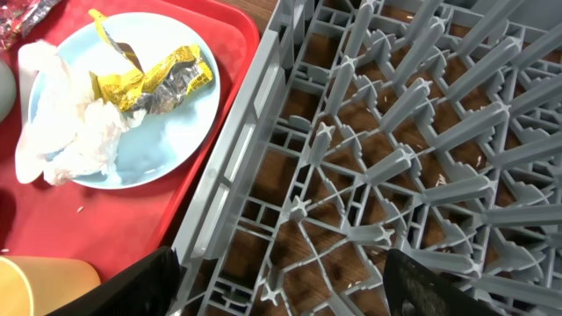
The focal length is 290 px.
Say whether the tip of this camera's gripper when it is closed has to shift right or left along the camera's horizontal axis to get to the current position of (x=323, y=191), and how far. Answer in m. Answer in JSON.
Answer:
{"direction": "right", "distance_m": 0.041}

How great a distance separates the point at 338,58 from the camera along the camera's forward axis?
0.941 feet

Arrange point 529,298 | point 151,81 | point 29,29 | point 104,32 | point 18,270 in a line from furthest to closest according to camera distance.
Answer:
point 29,29 > point 151,81 > point 104,32 > point 529,298 > point 18,270

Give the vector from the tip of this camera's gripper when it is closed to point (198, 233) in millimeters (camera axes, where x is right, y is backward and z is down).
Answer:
(-47, -71, 9)

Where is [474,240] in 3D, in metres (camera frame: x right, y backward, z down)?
(0.167, -0.240, 0.071)

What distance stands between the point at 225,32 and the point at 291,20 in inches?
4.51

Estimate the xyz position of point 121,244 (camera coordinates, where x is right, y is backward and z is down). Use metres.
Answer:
(-0.141, -0.254, 0.079)

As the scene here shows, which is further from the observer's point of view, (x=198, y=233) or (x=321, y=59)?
(x=321, y=59)

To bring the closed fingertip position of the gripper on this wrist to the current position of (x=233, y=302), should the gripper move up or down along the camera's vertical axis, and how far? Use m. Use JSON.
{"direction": "down", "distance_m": 0.081}

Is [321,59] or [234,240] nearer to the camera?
[234,240]

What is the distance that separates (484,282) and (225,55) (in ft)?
1.01

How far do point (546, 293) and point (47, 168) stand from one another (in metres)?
0.37

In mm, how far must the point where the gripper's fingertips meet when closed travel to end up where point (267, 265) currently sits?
154

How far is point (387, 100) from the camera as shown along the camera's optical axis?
0.28 metres

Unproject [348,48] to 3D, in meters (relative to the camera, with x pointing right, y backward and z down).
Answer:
(0.062, -0.253, -0.097)

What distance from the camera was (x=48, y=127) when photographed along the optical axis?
0.752 ft

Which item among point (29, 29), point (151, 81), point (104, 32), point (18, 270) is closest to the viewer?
point (18, 270)

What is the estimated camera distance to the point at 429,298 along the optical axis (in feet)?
0.22

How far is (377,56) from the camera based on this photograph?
11.13 inches

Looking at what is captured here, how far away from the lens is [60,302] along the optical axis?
0.15m

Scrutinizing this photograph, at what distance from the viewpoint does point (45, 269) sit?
15.5 centimetres

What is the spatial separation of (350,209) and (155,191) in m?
0.18

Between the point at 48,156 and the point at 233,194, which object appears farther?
the point at 48,156

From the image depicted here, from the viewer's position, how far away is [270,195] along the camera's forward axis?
0.26 metres

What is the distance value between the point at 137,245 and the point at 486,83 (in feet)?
1.18

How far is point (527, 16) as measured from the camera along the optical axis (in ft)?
0.92

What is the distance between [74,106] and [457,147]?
1.080ft
